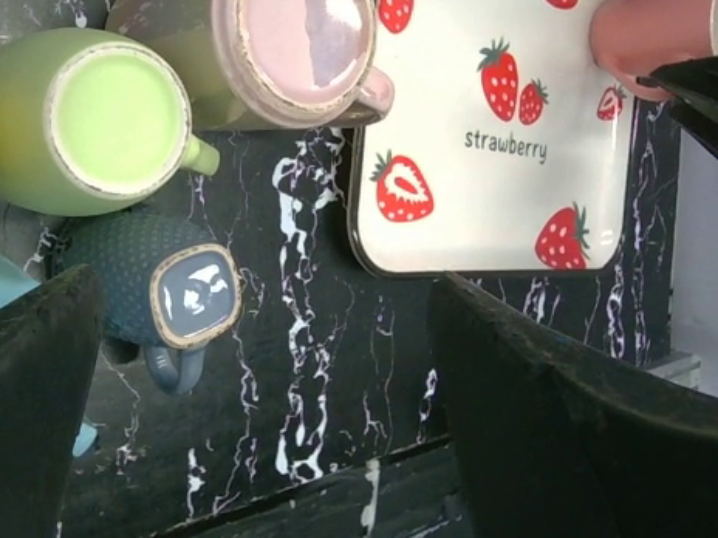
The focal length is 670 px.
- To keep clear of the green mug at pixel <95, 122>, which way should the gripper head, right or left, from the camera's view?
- right
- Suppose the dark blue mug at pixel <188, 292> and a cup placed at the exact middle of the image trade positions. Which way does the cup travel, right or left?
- left
